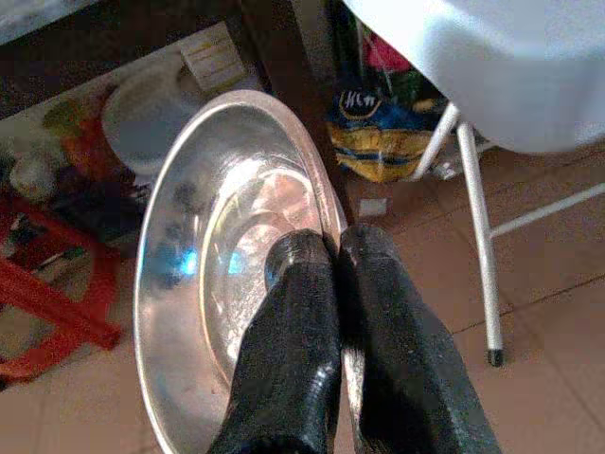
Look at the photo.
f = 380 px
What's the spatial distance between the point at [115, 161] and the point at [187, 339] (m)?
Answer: It's about 0.932 meters.
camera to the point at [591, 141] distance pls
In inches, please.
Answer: 5.4 inches.
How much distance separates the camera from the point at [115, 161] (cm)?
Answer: It's 98.5 centimeters away.
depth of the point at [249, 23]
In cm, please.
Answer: The depth is 47.6 centimeters.
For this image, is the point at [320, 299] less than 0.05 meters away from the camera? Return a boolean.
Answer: false
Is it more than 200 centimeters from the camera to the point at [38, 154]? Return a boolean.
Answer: false
